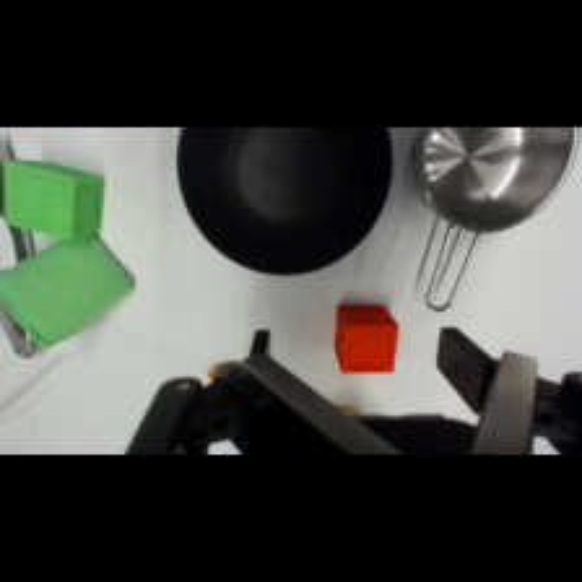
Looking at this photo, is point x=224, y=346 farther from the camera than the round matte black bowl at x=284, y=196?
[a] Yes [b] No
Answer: [a] Yes
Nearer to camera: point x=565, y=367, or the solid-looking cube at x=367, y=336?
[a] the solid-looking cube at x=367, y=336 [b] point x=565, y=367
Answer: [a] the solid-looking cube at x=367, y=336
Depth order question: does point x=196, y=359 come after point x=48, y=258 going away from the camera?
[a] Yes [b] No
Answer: [a] Yes
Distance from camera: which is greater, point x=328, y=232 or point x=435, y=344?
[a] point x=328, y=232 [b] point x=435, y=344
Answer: [b] point x=435, y=344
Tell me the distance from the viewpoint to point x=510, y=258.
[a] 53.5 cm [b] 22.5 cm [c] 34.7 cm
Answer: [c] 34.7 cm
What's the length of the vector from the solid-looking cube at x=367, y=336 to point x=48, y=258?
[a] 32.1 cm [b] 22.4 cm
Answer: [a] 32.1 cm
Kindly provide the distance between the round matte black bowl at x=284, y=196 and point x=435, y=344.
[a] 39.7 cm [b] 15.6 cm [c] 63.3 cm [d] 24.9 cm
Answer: [d] 24.9 cm
